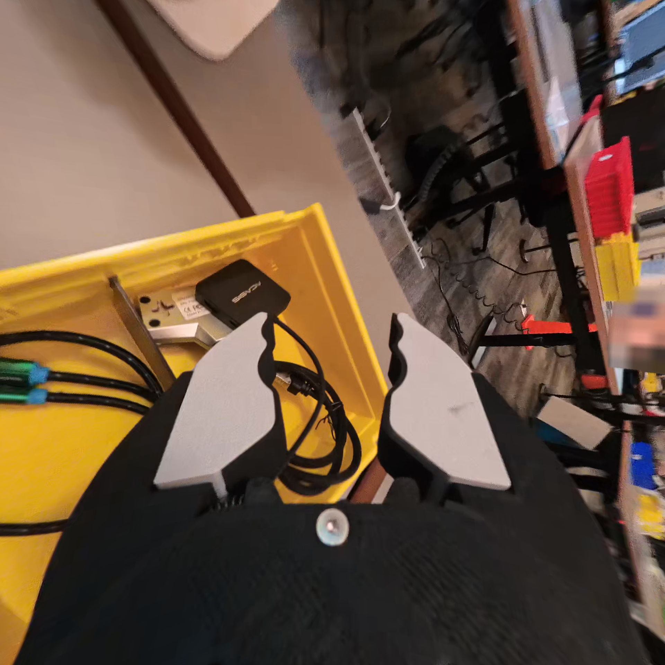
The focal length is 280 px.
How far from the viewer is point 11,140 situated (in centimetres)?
18.6

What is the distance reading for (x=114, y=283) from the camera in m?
0.153

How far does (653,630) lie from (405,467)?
4528 mm

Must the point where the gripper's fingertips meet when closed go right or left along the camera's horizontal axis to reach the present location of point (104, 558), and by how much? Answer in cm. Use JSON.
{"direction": "left", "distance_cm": 4.0}

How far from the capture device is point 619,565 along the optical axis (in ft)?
8.112

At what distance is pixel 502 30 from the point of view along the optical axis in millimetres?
951

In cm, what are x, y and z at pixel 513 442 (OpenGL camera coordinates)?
(4.5, -2.7, -6.9)

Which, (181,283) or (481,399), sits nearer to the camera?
(481,399)

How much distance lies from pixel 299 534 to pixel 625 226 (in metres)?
1.621

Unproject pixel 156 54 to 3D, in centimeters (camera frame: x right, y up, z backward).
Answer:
(-15.2, 24.0, -24.1)

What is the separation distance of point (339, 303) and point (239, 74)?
26.6 centimetres

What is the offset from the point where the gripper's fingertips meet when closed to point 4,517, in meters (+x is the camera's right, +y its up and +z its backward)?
(-0.204, -0.123, -0.029)

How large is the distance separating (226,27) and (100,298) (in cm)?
30.1

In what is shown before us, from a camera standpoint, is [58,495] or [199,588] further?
[58,495]

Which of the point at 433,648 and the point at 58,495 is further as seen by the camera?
the point at 58,495

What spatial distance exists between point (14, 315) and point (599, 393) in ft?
18.419

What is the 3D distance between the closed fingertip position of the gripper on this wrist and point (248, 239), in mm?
108

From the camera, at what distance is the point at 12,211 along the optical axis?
0.184 metres

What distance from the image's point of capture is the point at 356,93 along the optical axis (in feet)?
4.539

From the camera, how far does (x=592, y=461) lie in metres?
2.348

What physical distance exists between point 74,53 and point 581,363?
2.029 meters

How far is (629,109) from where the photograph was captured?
60.25 inches

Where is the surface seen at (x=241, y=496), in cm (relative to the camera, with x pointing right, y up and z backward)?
(-2.2, -4.0, -6.8)

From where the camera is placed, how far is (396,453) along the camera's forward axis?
7.2 centimetres

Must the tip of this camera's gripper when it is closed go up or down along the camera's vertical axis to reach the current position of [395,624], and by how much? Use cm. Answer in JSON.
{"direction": "down", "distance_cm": 5.0}

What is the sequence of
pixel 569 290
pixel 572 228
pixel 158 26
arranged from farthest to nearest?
1. pixel 569 290
2. pixel 572 228
3. pixel 158 26

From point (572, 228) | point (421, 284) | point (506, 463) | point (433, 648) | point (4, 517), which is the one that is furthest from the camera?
point (421, 284)
